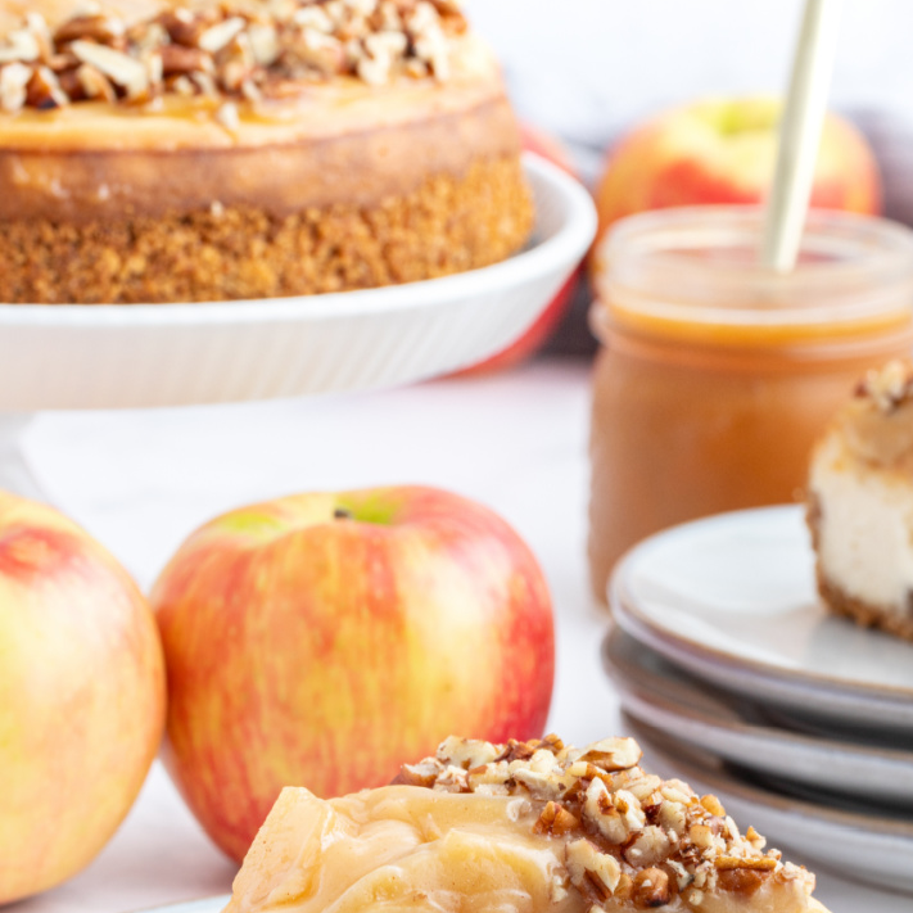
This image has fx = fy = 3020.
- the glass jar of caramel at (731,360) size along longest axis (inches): 4.2
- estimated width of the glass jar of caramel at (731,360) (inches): 2.8
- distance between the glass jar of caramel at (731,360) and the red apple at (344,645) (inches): 7.2
